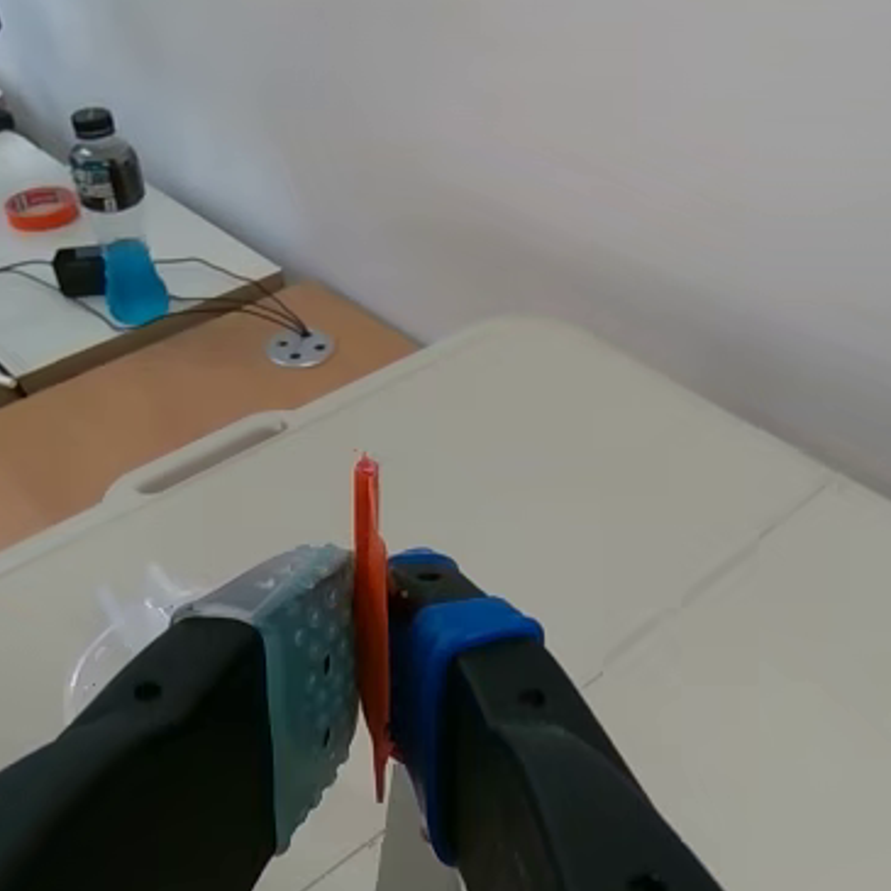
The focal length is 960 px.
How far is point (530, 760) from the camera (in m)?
0.080
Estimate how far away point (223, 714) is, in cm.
9.3
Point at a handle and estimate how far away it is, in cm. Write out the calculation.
Position in the image: (216, 447)
Edges: (112, 499), (286, 412)
Apparent span = sqrt((286 - 112)^2 + (499 - 412)^2) = 195 px
True span: about 12.7 cm
Depth = focal length * true span / apparent span = 960 * 12.7 / 195 = 62.5 cm
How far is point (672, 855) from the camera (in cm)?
6.9
